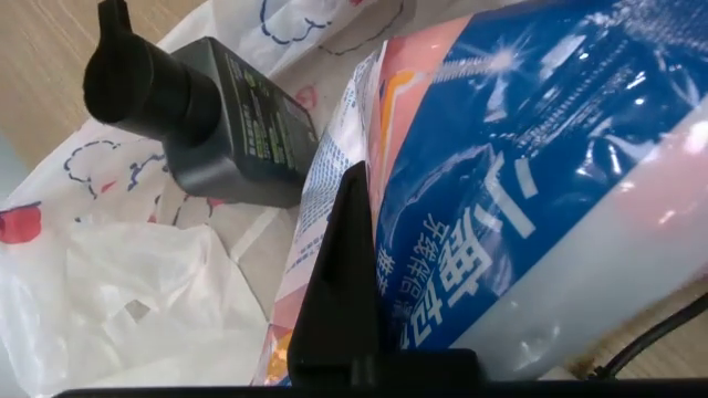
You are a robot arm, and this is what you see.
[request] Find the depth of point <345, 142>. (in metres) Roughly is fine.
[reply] 0.12 m
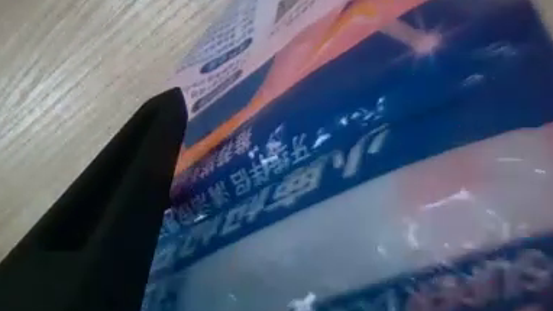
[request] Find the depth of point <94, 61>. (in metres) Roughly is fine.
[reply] 0.27 m
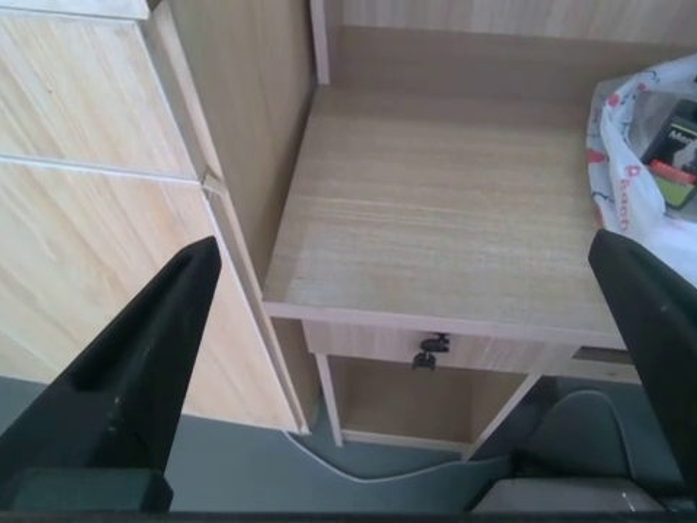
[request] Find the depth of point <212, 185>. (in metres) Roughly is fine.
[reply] 0.38 m
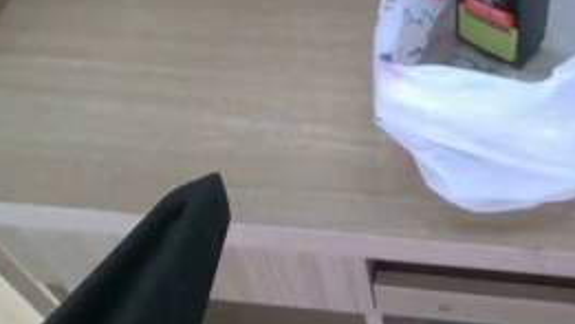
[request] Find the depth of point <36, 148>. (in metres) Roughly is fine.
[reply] 0.54 m
